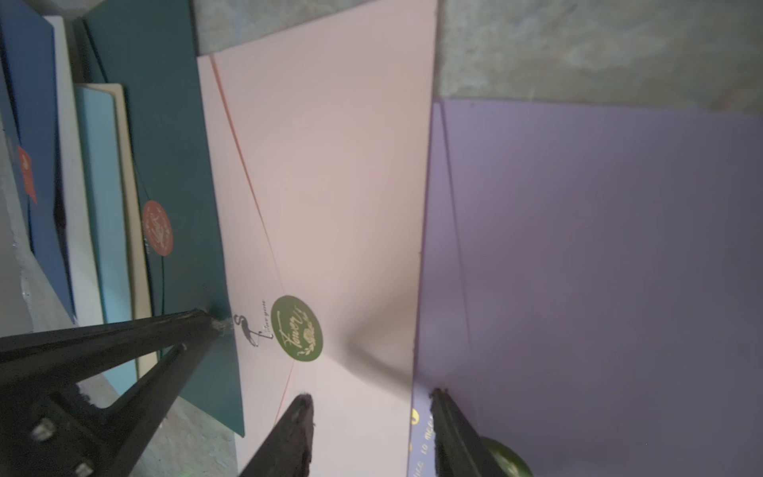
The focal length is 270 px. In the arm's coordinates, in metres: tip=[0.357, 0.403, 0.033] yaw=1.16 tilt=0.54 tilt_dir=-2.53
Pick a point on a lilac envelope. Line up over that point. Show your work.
Lilac envelope: at (602, 269)
Spot straight below the gripper: (387, 382)
Offset right in the picture ≈ 0.061 m
Offset up in the picture ≈ 0.051 m
Picture right, in the arm's axes = (cos(yaw), sin(yaw)) = (cos(1.16), sin(1.16)) = (0.399, 0.917)
Picture up, in the arm's axes = (-sin(yaw), cos(yaw)) = (-0.917, 0.399)
Move = offset right · picture right + offset up · picture up = 0.061 · (0.399, 0.917) + 0.051 · (-0.917, 0.399) = (-0.022, 0.076) m
Goal = tip + move = (0.357, 0.403) + (-0.022, 0.076) = (0.335, 0.479) m
Length of the move = √((-0.022)² + 0.076²) = 0.079 m
Already lined up (within 0.02 m)? 0.079 ≥ 0.02, so no
